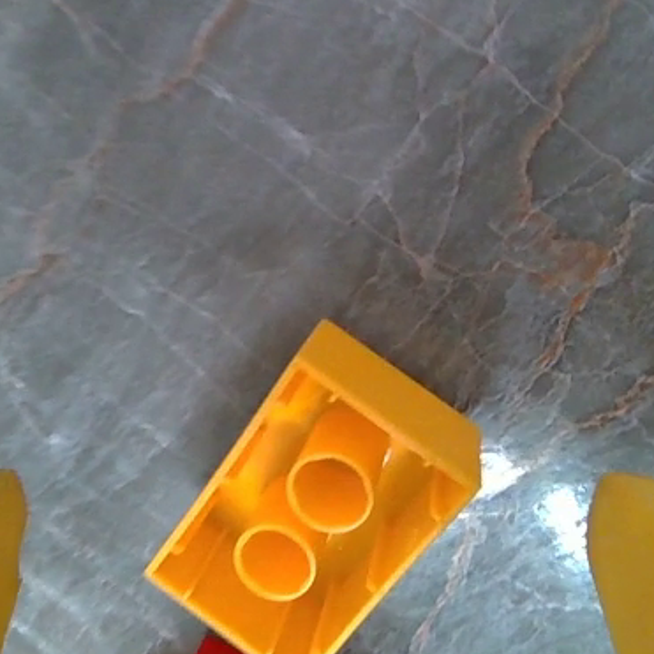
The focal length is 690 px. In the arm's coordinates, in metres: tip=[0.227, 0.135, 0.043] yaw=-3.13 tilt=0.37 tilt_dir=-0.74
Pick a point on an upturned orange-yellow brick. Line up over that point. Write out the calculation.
Upturned orange-yellow brick: at (314, 522)
Going straight down, the gripper lands at: (329, 466)
Error right in the image ~ -0.001 m
Error up in the image ~ -0.008 m
Image right, in the arm's axes = (cos(yaw), sin(yaw)) = (cos(-3.13), sin(-3.13)) = (-1.000, -0.012)
Image up, in the arm's axes = (-sin(yaw), cos(yaw)) = (0.012, -1.000)
Move = error right * image right + error up * image up = -0.001 * (-1.000, -0.012) + (-0.008) * (0.012, -1.000) = (0.001, 0.008) m
Target = tip + move = (0.227, 0.135) + (0.001, 0.008) = (0.228, 0.143) m
Distance to move = sqrt(0.001**2 + 0.008**2) = 0.008 m
Lined up before the move (within 0.02 m)? 0.008 < 0.02, so yes
